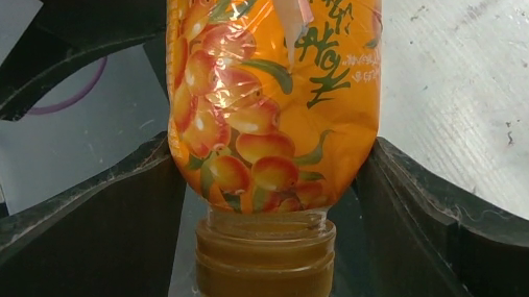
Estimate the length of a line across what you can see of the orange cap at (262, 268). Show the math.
Actual span: about 3.4 cm
Edges: (197, 268), (332, 268)
Span in the image = 332 - 197 = 135 px
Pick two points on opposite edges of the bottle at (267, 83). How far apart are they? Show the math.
Actual span: about 5.5 cm
Edges: (167, 83), (380, 83)
Span in the image = 380 - 167 = 213 px
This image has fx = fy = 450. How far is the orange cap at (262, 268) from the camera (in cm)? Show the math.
Depth = focal length * actual span / span in the image = 450 * 3.4 / 135 = 11.3 cm
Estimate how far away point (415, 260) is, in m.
0.085
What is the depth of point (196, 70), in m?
0.107
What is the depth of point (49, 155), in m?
0.598
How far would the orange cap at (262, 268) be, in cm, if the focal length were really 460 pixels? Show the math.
Depth = focal length * actual span / span in the image = 460 * 3.4 / 135 = 11.6 cm
